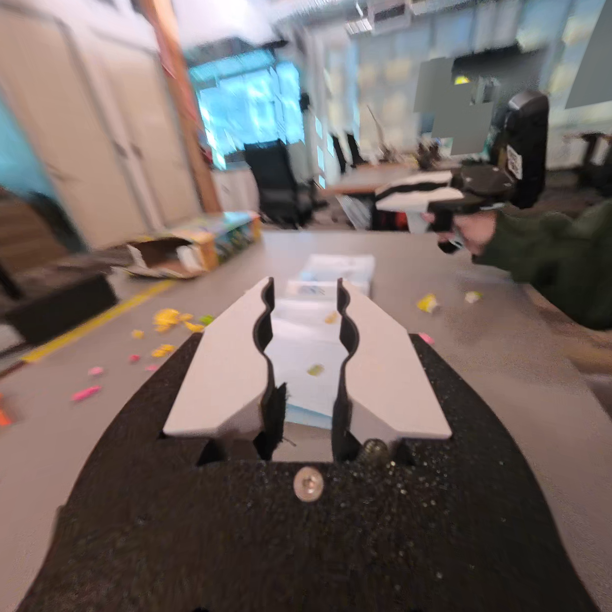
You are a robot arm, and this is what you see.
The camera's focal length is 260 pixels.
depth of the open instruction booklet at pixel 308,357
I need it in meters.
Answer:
0.273 m
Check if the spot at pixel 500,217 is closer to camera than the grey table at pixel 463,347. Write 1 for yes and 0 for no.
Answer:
0
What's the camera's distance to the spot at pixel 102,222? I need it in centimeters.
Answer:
353.5 cm
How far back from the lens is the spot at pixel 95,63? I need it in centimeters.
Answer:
322.2 cm
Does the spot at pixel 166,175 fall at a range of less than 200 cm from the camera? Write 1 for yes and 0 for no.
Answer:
0
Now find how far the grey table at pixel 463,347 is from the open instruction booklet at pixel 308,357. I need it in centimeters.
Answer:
16.6 cm
